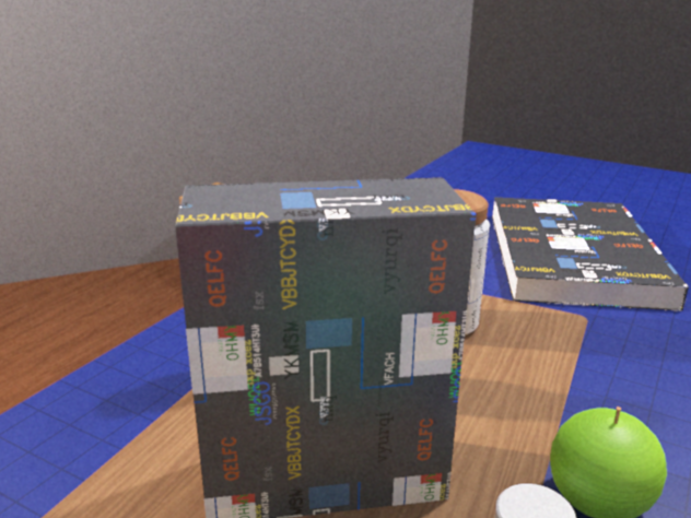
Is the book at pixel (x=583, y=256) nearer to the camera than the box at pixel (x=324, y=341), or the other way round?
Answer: box
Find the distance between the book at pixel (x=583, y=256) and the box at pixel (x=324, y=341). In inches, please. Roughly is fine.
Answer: 17
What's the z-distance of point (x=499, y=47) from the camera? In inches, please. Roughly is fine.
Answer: 45
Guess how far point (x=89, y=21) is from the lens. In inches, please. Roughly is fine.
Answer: 95
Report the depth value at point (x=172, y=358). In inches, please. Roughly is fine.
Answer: 22
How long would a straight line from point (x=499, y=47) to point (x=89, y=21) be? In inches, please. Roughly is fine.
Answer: 72
